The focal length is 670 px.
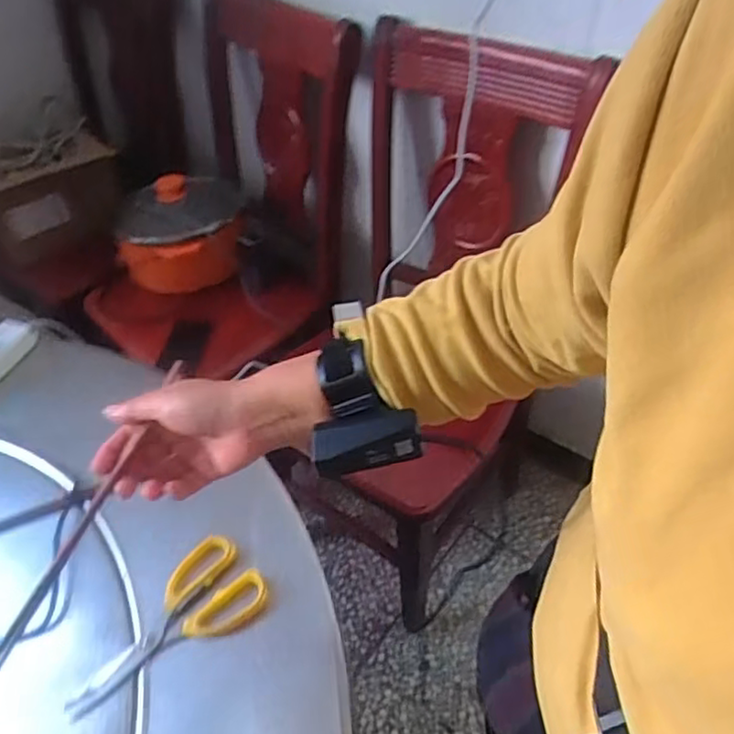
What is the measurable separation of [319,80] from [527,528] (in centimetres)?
100.5

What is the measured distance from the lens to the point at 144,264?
1354mm

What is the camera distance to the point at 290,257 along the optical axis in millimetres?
1425

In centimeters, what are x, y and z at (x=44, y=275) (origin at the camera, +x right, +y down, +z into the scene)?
(-72.3, -20.4, 150.1)

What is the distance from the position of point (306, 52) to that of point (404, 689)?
1165 mm

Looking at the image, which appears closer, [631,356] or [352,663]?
[631,356]

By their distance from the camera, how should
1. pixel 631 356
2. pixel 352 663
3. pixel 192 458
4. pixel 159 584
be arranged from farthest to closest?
pixel 352 663 → pixel 159 584 → pixel 192 458 → pixel 631 356

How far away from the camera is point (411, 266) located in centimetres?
127.7

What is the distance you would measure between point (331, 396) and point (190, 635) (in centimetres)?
29.7

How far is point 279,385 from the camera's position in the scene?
1.531ft

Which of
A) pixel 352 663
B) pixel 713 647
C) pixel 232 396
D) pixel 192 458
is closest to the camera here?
pixel 713 647

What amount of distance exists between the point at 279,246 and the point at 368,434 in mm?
1027

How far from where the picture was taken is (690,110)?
20.0 cm

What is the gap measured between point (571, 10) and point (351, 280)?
709 millimetres

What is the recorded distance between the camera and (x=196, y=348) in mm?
1357

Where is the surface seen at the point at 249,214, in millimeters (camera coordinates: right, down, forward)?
(-253, -328, 1439)

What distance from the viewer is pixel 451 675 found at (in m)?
1.253

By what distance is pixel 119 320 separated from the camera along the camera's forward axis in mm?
1389

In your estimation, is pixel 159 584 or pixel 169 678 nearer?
pixel 169 678

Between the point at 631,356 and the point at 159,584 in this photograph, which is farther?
the point at 159,584

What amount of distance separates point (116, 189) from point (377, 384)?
47.99 inches

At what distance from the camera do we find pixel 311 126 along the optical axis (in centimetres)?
133.8

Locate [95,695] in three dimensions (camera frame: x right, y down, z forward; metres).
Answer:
(-0.230, 0.278, 0.568)
